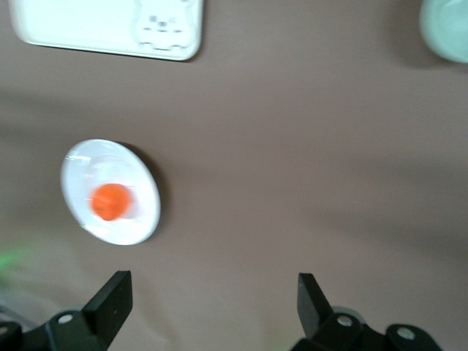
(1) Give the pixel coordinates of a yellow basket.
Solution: Not visible
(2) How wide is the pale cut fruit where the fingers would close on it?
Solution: Not visible
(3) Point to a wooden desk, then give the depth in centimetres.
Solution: No wooden desk in this image
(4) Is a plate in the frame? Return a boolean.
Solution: True
